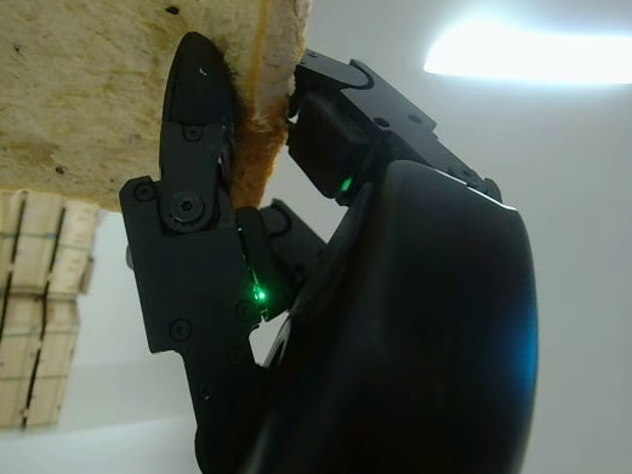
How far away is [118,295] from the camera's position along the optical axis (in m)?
3.352

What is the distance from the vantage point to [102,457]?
3.226 meters

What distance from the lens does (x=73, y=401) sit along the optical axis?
310.8 cm

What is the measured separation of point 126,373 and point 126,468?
36.78 inches

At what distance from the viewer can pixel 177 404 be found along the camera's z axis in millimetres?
3633

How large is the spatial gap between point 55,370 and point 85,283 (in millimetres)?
779

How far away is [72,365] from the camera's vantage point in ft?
10.225

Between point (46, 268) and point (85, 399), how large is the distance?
127.7cm

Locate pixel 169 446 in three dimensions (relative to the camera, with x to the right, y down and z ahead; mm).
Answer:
(-1518, 2179, 3604)

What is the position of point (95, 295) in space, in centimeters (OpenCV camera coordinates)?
(-207.5, 54.7, 323.6)

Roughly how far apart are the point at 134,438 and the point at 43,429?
2.652ft

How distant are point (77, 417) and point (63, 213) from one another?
6.155ft

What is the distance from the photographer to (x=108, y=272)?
10.681ft

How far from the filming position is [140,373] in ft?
11.411

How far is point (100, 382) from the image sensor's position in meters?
3.263

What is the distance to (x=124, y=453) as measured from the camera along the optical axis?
10.958 feet

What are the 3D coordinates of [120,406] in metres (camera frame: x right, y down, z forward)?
(-1.892, 1.651, 3.335)
